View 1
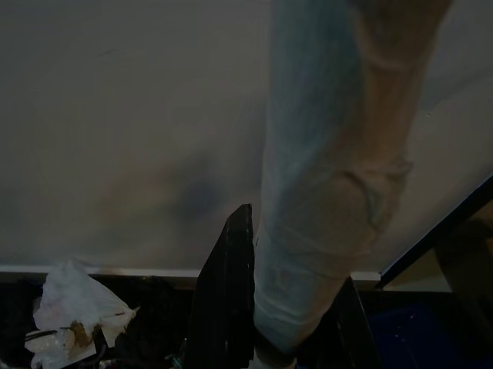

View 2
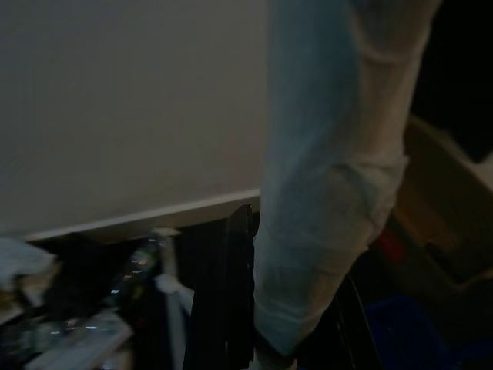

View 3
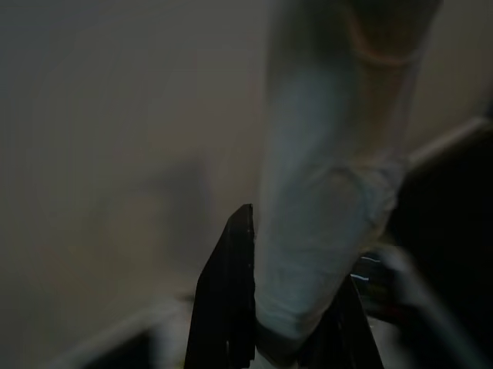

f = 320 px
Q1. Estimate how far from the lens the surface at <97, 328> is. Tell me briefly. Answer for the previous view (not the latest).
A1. The camera is 60.9 cm from the surface at <97, 328>.

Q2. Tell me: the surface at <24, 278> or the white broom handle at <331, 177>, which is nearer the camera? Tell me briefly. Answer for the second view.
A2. I'd say the white broom handle at <331, 177>.

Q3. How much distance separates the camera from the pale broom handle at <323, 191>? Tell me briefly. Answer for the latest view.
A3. It's about 5.7 cm away.

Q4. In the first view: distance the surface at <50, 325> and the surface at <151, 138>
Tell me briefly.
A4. roughly 48.8 cm

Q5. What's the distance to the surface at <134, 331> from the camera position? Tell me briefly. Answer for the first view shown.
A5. 62.4 cm, roughly.

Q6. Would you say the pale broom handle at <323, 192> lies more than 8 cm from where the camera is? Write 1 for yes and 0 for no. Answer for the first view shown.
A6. 0

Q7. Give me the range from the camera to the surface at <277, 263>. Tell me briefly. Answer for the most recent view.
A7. Roughly 6.1 cm from the viewpoint.

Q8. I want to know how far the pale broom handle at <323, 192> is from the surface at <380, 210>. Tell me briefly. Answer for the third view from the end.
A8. About 1.2 cm.

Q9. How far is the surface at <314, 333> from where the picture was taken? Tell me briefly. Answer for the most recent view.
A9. It's roughly 6.9 cm from the lens.

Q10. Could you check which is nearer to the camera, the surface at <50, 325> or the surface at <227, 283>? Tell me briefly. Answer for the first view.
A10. The surface at <227, 283> is in front.

